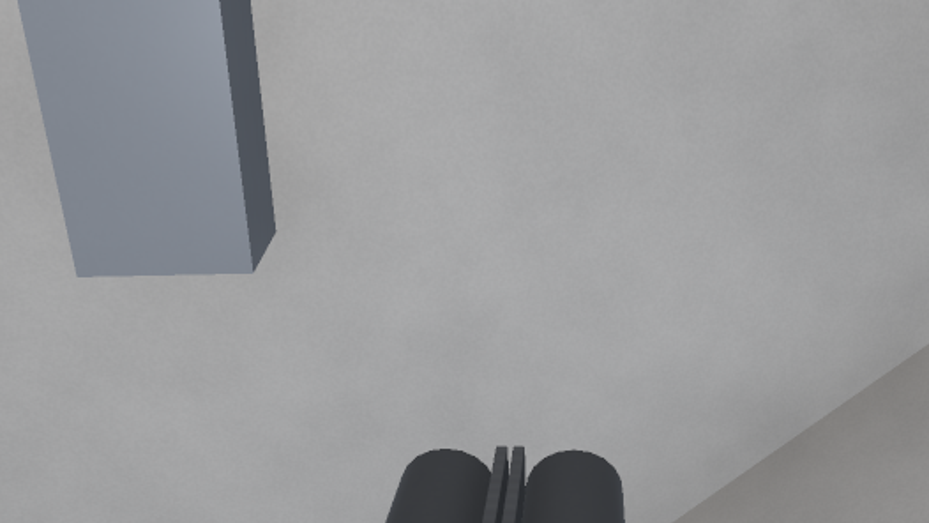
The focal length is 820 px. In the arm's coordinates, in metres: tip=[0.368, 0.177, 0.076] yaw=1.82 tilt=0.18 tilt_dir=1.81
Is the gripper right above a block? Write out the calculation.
Block: at (145, 76)
Where the gripper would land: (481, 302)
Gap right in the image ~ -0.052 m
Gap up in the image ~ 0.052 m
Image right, in the arm's axes = (cos(yaw), sin(yaw)) = (cos(1.82), sin(1.82)) = (-0.247, 0.969)
Image up, in the arm's axes = (-sin(yaw), cos(yaw)) = (-0.969, -0.247)
Move = gap right * image right + gap up * image up = -0.052 * (-0.247, 0.969) + 0.052 * (-0.969, -0.247) = (-0.038, -0.063) m
Goal = tip + move = (0.368, 0.177) + (-0.038, -0.063) = (0.330, 0.114) m
Length of the move = sqrt((-0.038)**2 + (-0.063)**2) = 0.074 m
Lined up (within 0.02 m)? 0.074 >= 0.02, so no
